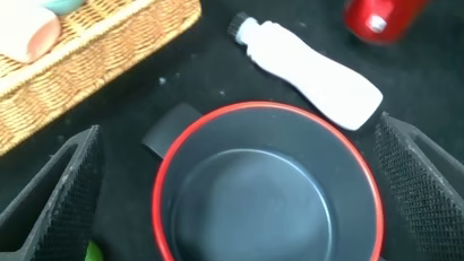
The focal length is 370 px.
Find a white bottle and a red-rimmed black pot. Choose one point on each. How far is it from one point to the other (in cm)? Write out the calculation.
White bottle: at (346, 97), depth ≈ 30.8 cm
Red-rimmed black pot: at (268, 209), depth ≈ 29.8 cm
Offset across the image ≈ 11.5 cm
Depth offset = 30.8 - 29.8 = 1.0 cm
Total distance = √(offset across the image² + depth offset²) = √(11.5² + 1.0²) = 11.5 cm
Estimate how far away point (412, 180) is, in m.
0.10
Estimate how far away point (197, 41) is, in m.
0.36
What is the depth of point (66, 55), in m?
0.27
